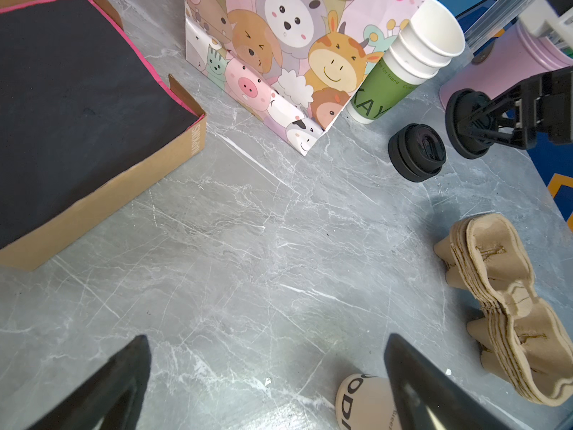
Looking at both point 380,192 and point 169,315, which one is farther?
point 380,192

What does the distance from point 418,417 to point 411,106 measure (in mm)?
518

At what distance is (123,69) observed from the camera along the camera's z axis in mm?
243

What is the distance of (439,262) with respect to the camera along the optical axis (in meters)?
0.389

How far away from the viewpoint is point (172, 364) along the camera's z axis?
222 mm

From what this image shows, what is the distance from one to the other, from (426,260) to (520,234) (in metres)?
0.258

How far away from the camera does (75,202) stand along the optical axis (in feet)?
0.586

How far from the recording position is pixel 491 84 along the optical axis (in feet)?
1.491

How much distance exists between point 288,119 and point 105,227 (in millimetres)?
236

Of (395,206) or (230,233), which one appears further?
(395,206)

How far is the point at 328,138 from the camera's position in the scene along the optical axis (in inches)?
14.91

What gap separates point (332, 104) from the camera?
10.31 inches

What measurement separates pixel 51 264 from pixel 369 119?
446mm

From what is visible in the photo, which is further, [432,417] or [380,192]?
[380,192]

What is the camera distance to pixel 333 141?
38.1cm

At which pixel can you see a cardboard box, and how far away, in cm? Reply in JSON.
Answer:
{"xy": [101, 202], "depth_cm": 20.4}

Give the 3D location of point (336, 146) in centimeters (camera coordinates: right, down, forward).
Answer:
(7.7, -10.0, 38.1)

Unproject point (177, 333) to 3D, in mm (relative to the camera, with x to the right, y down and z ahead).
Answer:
(-107, 108, 230)
